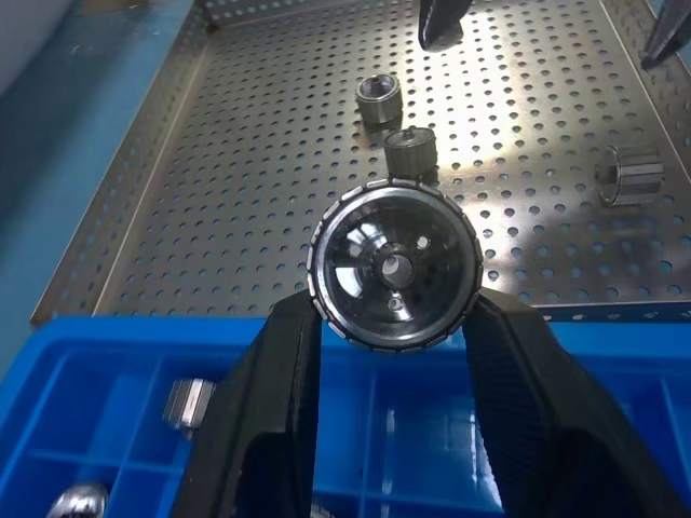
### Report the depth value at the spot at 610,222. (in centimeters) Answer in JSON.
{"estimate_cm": 24.3}

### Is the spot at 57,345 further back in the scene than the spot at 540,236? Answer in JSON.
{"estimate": false}

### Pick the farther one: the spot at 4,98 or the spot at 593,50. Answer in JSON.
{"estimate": "spot at 4,98"}

